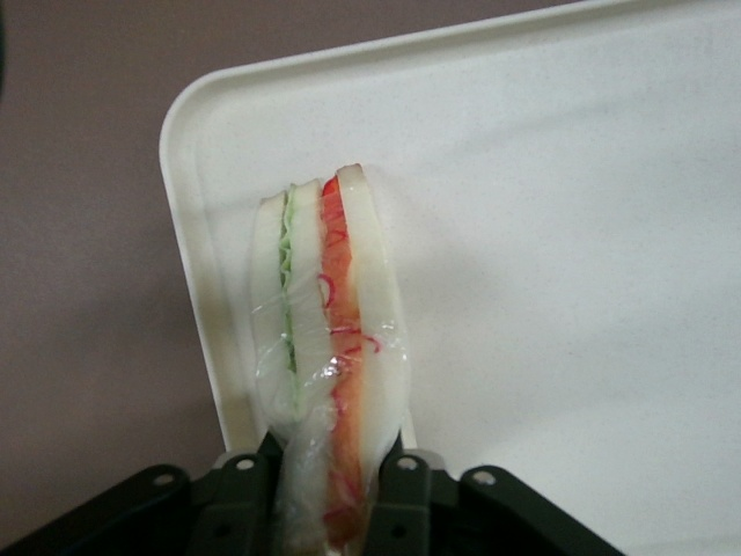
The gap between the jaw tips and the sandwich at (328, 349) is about 46 millimeters.
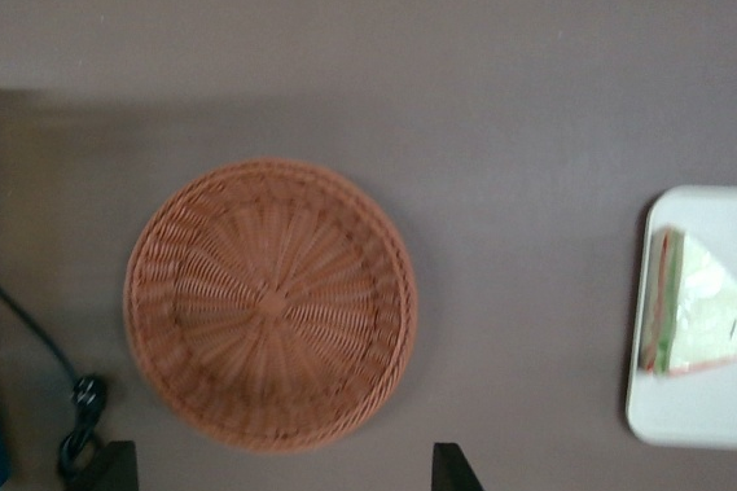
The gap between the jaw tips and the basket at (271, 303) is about 378 millimeters.
